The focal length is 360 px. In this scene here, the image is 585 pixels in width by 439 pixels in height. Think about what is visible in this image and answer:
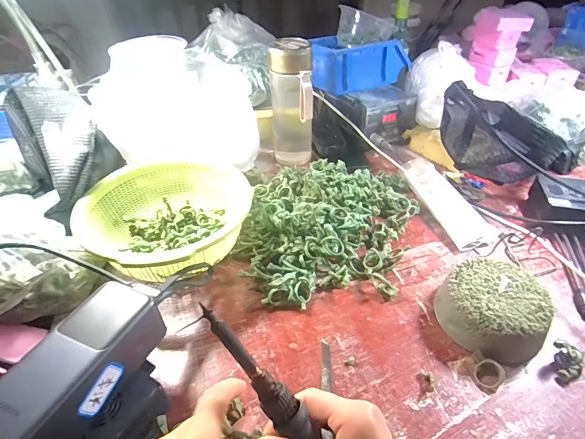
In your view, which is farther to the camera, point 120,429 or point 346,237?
point 346,237

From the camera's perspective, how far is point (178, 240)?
1.508ft

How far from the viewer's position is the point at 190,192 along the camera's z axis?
1.769ft

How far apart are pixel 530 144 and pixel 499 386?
11.79 inches

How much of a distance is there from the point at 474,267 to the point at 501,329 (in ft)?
0.258

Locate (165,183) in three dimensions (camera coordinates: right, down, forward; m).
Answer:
(-0.181, -0.051, 0.531)

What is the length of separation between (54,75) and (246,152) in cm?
33.5

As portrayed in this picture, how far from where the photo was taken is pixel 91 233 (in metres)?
0.415

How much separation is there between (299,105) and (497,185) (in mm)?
346

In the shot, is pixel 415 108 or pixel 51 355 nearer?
pixel 51 355

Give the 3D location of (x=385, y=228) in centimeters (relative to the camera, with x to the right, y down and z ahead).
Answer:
(12.7, 1.2, 48.6)

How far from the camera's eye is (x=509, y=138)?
0.457m

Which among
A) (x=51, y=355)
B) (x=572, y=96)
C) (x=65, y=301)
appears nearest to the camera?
(x=51, y=355)

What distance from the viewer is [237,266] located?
46.5 cm

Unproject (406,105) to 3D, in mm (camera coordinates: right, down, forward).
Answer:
(207, -207, 650)

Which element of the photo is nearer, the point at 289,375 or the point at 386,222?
the point at 289,375

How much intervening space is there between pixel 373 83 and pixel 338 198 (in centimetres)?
29.6

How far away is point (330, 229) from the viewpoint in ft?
1.456

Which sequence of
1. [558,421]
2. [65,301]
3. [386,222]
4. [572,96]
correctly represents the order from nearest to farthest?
[558,421]
[65,301]
[386,222]
[572,96]

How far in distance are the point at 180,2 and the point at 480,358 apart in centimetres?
132.4

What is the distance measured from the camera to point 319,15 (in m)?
1.325

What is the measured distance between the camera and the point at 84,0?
1071mm

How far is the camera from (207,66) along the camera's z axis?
23.21 inches
